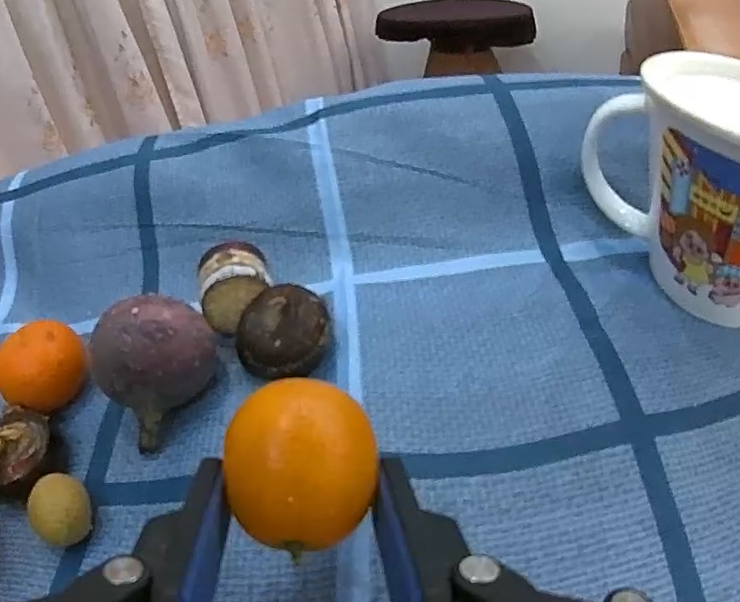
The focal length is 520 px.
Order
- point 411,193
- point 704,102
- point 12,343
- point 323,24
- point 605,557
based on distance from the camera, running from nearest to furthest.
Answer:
point 605,557, point 704,102, point 12,343, point 411,193, point 323,24

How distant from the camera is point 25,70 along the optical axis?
3.025 feet

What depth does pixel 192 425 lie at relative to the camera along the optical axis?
189 mm

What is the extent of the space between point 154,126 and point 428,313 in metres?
1.30

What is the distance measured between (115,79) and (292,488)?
138.7 centimetres

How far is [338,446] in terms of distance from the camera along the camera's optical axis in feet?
0.34

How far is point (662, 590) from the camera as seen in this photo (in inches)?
4.67

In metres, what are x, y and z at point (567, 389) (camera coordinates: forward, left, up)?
(0.182, -0.075, -0.032)

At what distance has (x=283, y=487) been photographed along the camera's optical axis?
0.10 metres

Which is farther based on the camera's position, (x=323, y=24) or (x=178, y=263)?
(x=323, y=24)

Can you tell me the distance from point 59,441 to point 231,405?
0.253ft

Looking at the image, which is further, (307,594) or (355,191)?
(355,191)

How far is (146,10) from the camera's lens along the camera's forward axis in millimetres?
1165

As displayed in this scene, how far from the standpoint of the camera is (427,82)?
278 millimetres

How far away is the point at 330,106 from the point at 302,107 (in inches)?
0.81

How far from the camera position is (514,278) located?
0.769ft

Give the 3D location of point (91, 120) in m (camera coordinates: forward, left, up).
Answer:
(1.154, 0.712, 0.496)

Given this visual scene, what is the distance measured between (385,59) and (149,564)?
2.62 metres

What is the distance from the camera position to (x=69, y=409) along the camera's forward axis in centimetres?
20.5

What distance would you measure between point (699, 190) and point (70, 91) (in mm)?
1349

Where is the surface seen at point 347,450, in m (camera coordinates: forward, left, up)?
(0.104, 0.004, -0.031)

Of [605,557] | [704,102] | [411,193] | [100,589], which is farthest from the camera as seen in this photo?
[411,193]
